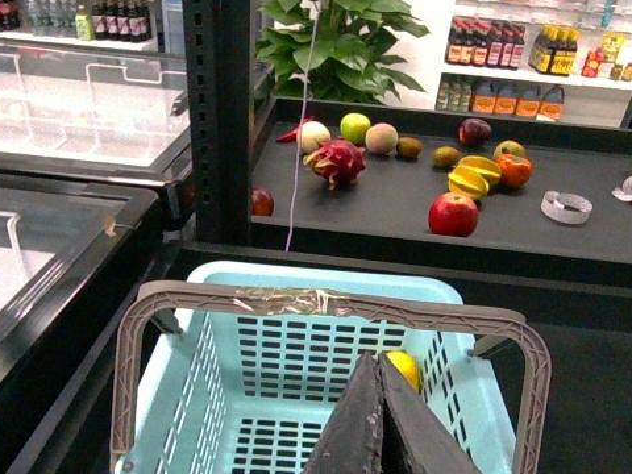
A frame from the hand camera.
> Compute the depth of pixel (44,440) in camera coordinates.
50.1 centimetres.
> Of the two, pixel (410,377) and pixel (620,195), which one is farther back?
Pixel (620,195).
> Depth ordering question: pixel (63,198) in front of pixel (140,340) relative to the camera? Yes or no?
No.
> Next: pixel (79,306) or pixel (320,184), which is closer to the camera?
Pixel (79,306).
> If I drew a straight line from pixel (44,440) to pixel (140,340), how long would it be?
25.2 centimetres.
